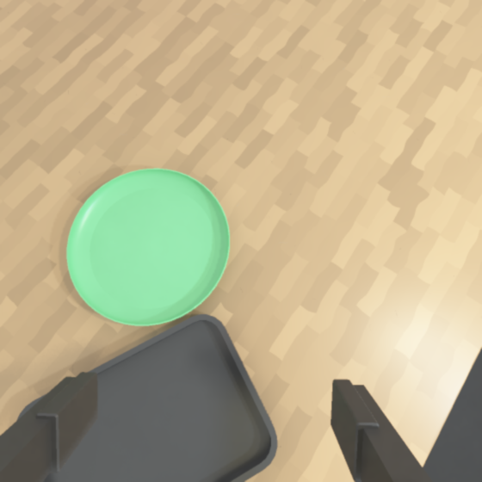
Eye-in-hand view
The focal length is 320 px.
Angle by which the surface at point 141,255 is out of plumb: 90 deg
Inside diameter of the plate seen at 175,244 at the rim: 0.163 m
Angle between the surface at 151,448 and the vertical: 90 deg
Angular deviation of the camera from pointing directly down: 16 deg
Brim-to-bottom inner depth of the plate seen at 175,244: 0.014 m
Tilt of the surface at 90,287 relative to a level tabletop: 26 deg
